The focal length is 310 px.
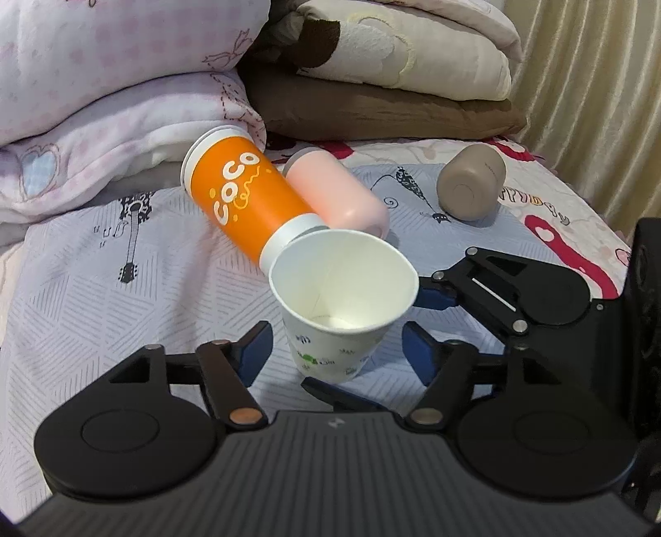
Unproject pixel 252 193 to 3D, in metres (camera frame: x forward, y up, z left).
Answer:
(0.216, 0.046, 0.059)

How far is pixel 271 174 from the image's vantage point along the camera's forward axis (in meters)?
0.23

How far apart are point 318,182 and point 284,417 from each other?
0.23m

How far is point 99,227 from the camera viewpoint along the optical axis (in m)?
0.24

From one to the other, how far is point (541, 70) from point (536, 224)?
836mm

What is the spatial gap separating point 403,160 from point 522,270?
35.7 cm

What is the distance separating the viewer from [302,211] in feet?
0.71

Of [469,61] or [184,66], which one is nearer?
[184,66]

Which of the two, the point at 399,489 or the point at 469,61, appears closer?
the point at 399,489

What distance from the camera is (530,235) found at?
1.144 feet

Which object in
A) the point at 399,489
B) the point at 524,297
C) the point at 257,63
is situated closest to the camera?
the point at 399,489

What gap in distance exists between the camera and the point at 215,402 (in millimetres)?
65

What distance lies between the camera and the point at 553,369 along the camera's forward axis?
71 mm

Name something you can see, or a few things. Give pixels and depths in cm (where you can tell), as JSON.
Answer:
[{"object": "white paper cup", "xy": [342, 297]}, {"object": "pink bottle", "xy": [339, 194], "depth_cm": 25.2}, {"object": "tan cup", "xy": [471, 186], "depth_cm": 30.4}]

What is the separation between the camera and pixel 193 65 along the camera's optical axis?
0.26 meters

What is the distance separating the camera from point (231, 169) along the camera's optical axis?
0.22 metres

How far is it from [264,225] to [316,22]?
320mm

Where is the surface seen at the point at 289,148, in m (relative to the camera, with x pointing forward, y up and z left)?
(0.457, 0.168, 0.068)
